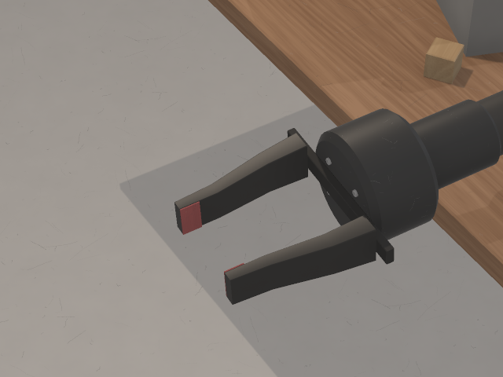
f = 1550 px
The block near (443, 60) appears at a camera distance of 155 cm.
The z-distance from the camera to point (399, 242) is 228 cm.
Seen from the camera, point (128, 4) lies at a depth of 270 cm.
Point (460, 132) lies at roughly 103 cm from the camera.
The depth of point (290, 40) is 161 cm.
The camera sees point (234, 305) at a depth of 218 cm.
From the look of it, point (427, 320) is 217 cm from the camera.
The camera is separated from point (343, 219) by 105 cm.
